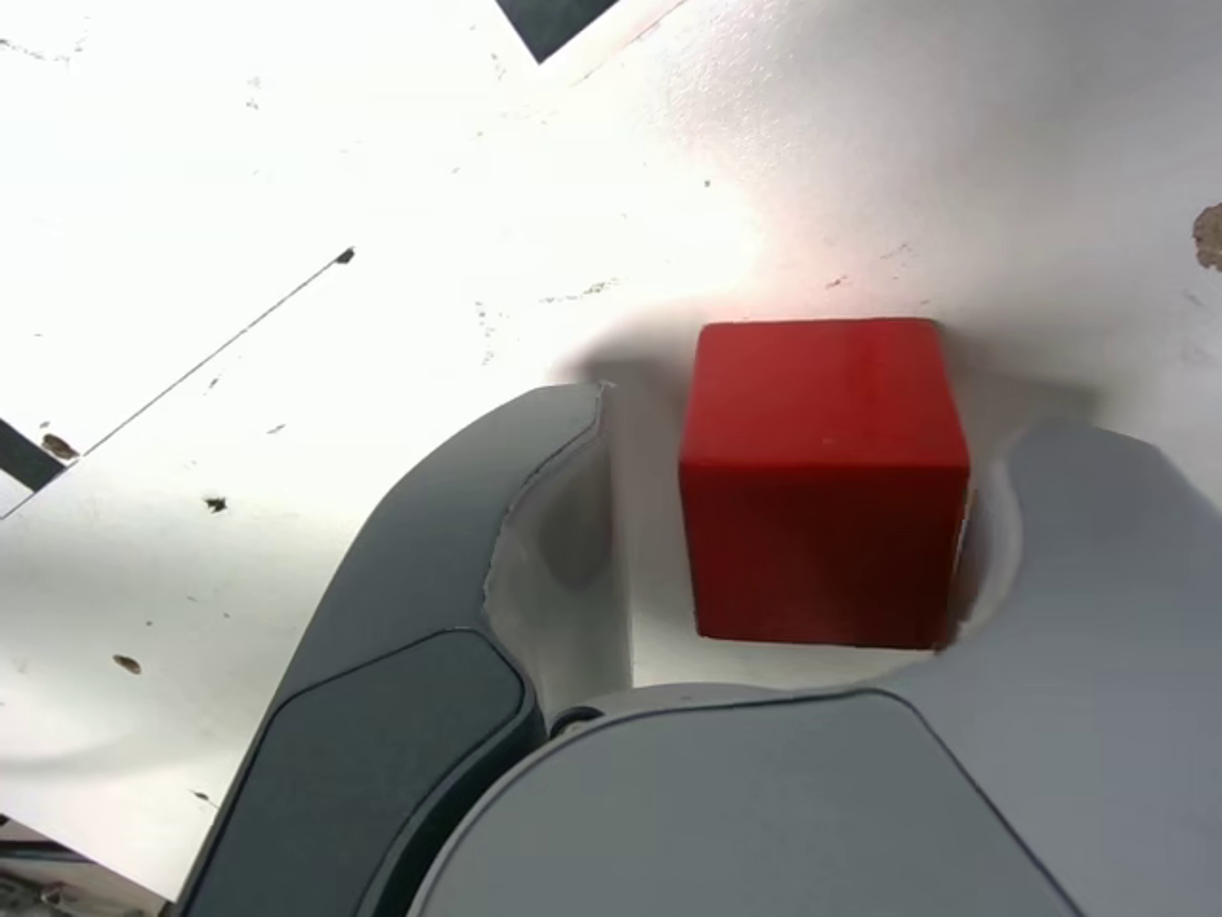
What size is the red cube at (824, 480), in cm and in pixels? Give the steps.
Physical size ≈ 5.3 cm
Opposite edges: (824, 321), (824, 642)
Size in the image = 642 - 321 = 321 px
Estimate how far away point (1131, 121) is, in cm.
10.4
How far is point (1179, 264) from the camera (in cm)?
11.4
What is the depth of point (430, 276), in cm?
14.0
